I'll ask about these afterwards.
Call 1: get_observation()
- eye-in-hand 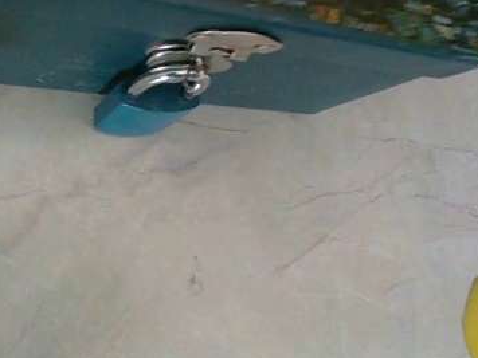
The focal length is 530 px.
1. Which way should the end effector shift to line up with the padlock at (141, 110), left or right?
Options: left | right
left
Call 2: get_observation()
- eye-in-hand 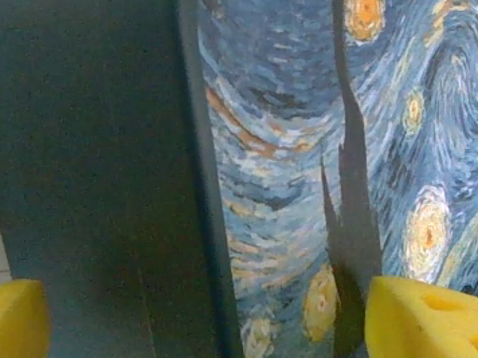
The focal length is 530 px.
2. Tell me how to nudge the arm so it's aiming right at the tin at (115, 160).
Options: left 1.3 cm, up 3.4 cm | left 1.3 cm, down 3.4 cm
left 1.3 cm, up 3.4 cm
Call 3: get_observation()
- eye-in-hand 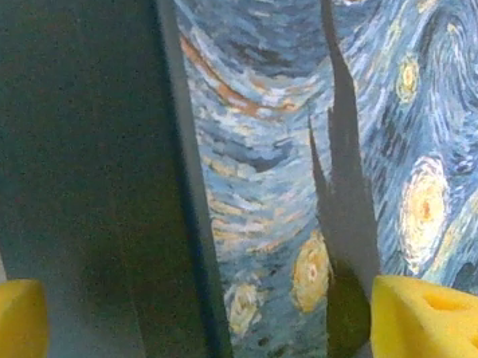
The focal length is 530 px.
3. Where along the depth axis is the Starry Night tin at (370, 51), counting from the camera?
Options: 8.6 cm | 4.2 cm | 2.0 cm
8.6 cm
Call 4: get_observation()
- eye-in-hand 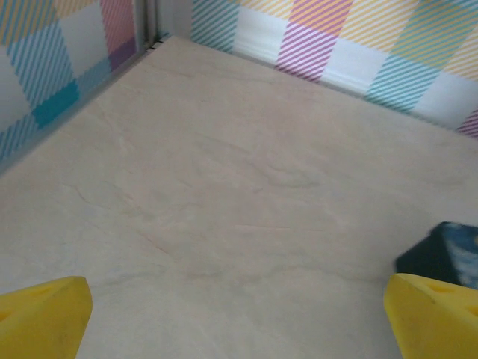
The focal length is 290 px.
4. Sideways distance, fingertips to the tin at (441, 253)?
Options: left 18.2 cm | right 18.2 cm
right 18.2 cm
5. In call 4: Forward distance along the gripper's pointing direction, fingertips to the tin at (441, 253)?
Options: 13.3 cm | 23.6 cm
13.3 cm
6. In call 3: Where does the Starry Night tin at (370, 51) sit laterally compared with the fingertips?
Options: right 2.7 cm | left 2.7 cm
right 2.7 cm
